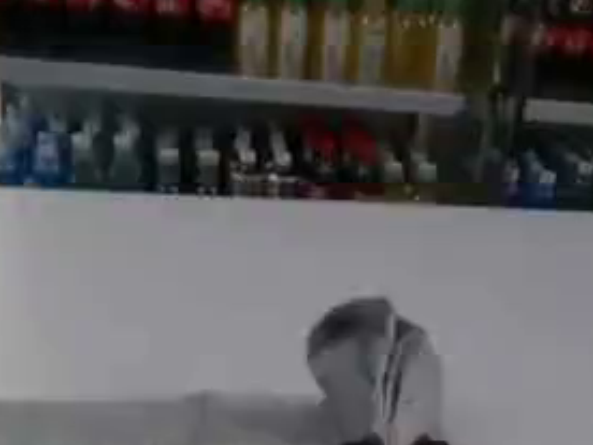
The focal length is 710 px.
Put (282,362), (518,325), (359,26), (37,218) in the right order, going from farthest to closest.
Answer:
(359,26), (37,218), (518,325), (282,362)

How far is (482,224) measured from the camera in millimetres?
589

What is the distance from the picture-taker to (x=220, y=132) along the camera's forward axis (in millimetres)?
1513

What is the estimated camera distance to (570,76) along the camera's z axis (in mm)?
1414

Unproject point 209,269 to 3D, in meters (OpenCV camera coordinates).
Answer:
(-0.056, 0.032, 0.473)

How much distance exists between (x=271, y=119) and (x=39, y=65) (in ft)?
1.616

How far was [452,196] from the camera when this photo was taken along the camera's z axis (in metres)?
1.440

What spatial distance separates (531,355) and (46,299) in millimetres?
287

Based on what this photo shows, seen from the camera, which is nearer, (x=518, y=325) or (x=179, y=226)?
(x=518, y=325)

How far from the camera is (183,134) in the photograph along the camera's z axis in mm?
1502

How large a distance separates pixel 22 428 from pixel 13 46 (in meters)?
1.098

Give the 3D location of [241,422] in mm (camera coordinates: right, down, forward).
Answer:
(-24, 88, 308)

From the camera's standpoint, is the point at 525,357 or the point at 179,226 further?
the point at 179,226

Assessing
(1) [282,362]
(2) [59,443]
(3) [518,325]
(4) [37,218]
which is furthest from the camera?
(4) [37,218]

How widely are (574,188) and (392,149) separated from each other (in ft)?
1.289

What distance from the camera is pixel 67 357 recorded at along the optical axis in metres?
0.370

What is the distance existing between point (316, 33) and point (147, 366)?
103.9cm

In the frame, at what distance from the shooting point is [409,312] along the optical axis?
0.441 metres

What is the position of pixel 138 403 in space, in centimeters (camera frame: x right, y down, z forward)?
(-7.4, 8.5, 33.5)

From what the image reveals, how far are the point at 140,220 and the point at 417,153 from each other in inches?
41.21

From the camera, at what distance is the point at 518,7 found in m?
1.216

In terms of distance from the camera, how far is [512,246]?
21.75 inches

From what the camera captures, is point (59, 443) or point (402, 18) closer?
point (59, 443)
